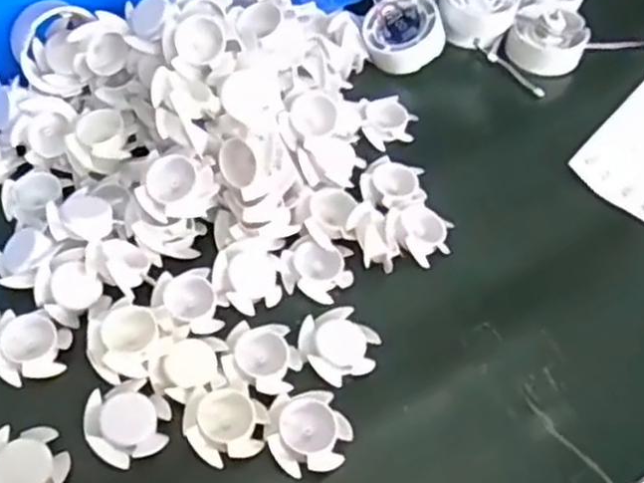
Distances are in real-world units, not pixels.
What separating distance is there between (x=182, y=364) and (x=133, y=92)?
0.561 ft

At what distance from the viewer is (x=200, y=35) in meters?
0.42

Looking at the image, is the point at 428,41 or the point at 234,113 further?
the point at 428,41

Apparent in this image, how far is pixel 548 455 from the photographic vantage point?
38.9 centimetres

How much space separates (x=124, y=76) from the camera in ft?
1.47

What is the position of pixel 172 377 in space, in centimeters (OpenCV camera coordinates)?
(-7.5, 6.9, 37.2)

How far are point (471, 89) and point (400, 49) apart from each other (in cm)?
10.8

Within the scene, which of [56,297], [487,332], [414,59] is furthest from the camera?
[414,59]

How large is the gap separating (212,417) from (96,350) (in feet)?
0.22

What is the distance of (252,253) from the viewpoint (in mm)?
414

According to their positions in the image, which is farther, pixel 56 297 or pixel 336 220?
pixel 336 220

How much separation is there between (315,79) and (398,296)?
15.8 centimetres

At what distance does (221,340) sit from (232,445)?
58 mm

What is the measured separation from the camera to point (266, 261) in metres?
0.42

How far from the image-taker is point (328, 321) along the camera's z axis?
403 mm

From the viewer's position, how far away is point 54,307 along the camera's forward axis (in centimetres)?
38.1

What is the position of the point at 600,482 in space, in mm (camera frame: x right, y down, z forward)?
(135, 117, 382)

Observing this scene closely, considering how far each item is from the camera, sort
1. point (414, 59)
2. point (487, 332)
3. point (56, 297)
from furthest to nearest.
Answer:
point (414, 59)
point (487, 332)
point (56, 297)

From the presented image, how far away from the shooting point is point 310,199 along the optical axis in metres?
0.43

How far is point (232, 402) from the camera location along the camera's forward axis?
373 millimetres

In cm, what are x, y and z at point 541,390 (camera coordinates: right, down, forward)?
(11.5, 7.9, 40.9)

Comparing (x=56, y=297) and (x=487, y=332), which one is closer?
(x=56, y=297)

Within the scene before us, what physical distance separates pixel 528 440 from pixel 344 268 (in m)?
0.13
